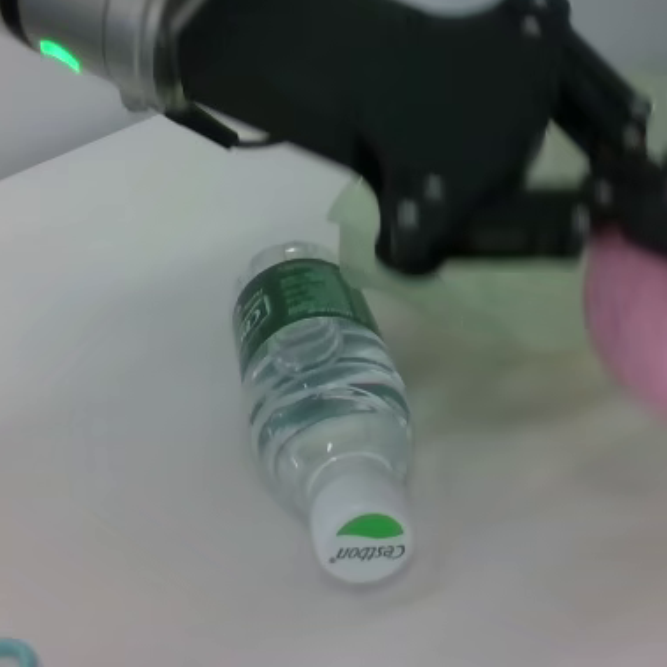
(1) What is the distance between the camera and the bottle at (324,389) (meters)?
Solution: 0.375 meters
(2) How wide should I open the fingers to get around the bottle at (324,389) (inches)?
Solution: 2.2 inches
